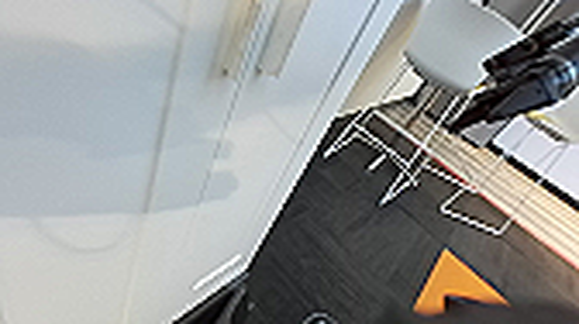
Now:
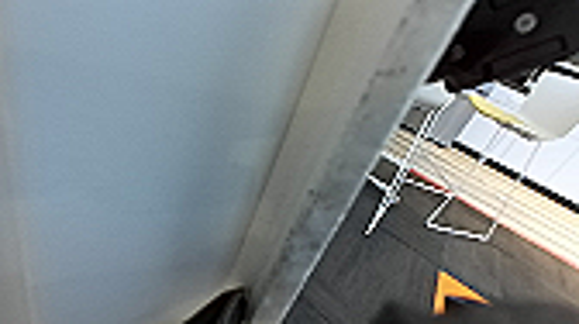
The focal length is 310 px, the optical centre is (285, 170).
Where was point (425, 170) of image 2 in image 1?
[451, 163]
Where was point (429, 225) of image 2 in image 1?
[442, 210]
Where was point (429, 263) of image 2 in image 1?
[435, 240]
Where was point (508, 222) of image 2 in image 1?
[524, 222]
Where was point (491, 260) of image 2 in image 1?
[499, 251]
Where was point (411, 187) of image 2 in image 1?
[433, 175]
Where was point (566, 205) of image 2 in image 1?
out of view
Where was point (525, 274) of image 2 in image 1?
[531, 270]
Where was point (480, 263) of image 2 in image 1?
[487, 251]
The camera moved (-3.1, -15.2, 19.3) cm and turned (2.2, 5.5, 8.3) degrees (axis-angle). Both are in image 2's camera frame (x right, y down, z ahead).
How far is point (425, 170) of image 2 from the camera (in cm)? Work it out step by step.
In image 1: (451, 163)
Lens distortion: small
Corrected for the turn = (451, 163) rotated by (-2.2, -5.5, -8.3) degrees = (413, 154)
Parallax in y = 154 − 170 = -16 px
Pixels from centre = 154 − 170 = -16 px
Depth = (focal length × move down − pixels from centre × move ahead) / parallax = (310 × (-15.2) − (-16) × 19.3) / (-16) = (-4712 − (-308.8)) / (-16) = -4403.2 / (-16) = 275.2 cm
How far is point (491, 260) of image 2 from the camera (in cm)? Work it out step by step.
In image 1: (499, 251)
Lens distortion: small
Corrected for the turn = (499, 251) rotated by (-2.2, -5.5, -8.3) degrees = (469, 230)
Parallax in y = 230 − 260 = -30 px
Pixels from centre = 230 − 170 = 60 px
Depth = (focal length × move down − pixels from centre × move ahead) / parallax = (310 × (-15.2) − 60 × 19.3) / (-30) = (-4712 − 1158) / (-30) = -5870 / (-30) = 195.7 cm
